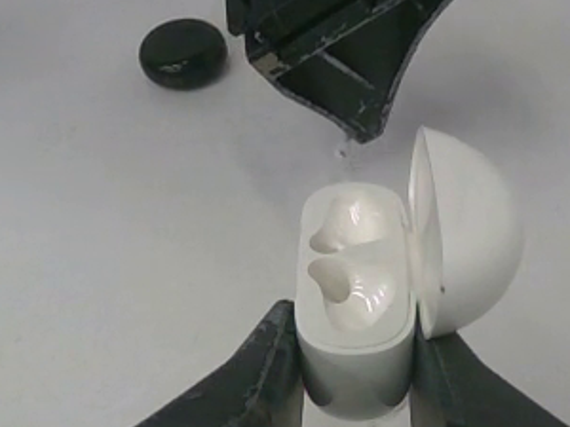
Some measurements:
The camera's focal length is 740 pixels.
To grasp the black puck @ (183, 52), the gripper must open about 47 mm.
